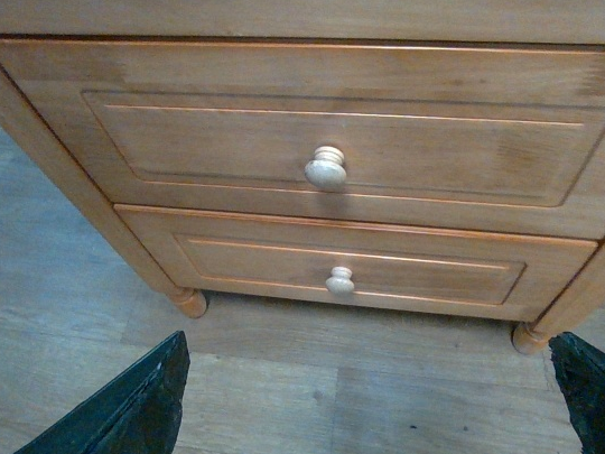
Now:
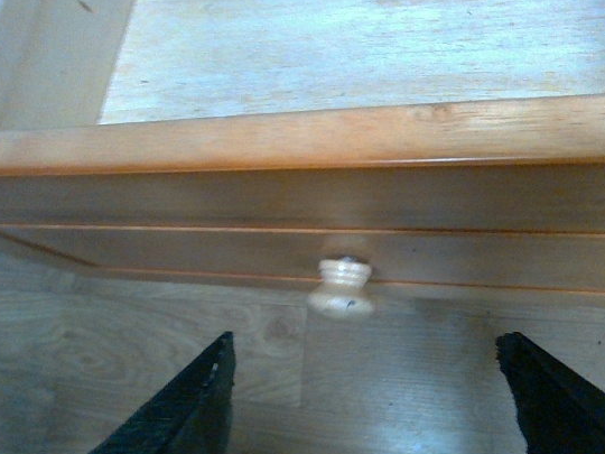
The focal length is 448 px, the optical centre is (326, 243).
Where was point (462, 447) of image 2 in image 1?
out of view
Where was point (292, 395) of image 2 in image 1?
out of view
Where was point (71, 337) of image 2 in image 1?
out of view
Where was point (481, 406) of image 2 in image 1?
out of view
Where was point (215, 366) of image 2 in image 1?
on the gripper
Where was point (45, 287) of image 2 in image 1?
out of view
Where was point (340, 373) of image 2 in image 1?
out of view
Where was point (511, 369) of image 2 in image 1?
on the gripper
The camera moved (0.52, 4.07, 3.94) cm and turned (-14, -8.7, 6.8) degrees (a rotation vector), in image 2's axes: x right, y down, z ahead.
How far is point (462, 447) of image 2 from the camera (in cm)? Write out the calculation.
Match in image 1: out of view, so can't triangulate
Depth ≈ 42.2 cm
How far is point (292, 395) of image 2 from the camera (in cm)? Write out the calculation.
Match in image 1: out of view, so can't triangulate
Depth ≈ 48.4 cm
